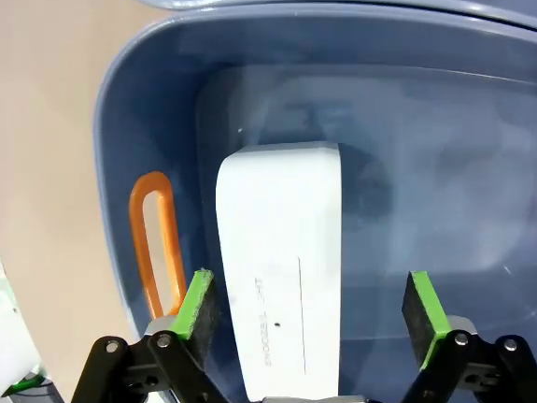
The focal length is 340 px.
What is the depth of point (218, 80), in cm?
18.0
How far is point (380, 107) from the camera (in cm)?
18.0
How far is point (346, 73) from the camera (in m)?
0.18
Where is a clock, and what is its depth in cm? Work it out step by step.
Pixel: (280, 263)
Endpoints: (224, 271), (340, 271)
Apparent size = 340 - 224 = 116 px
Physical size ≈ 4.6 cm
Depth = focal length · physical size / apparent size = 340 · 4.6 / 116 = 13.5 cm
